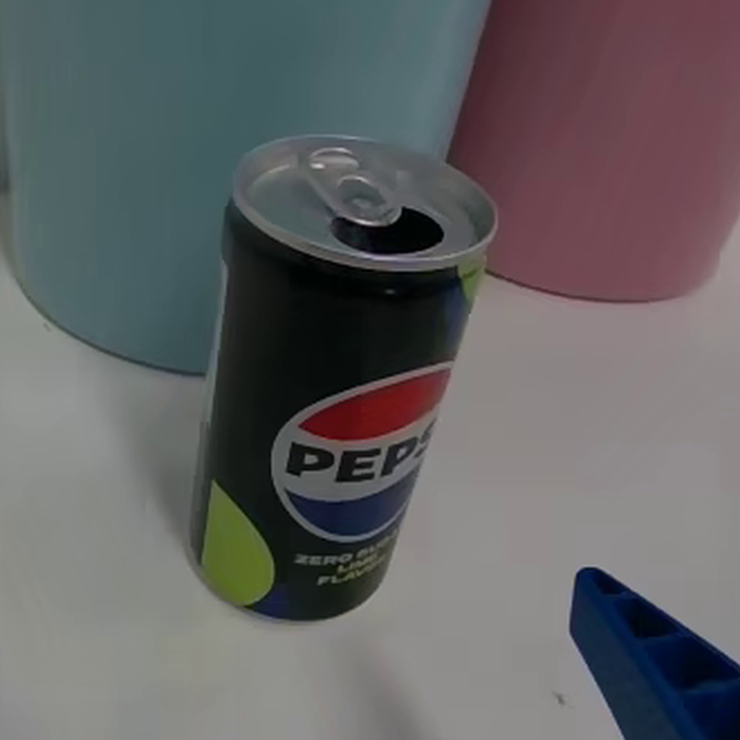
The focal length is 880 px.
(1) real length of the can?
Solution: Best guess, 11.2 centimetres.
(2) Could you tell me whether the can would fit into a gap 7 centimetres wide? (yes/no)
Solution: Yes.
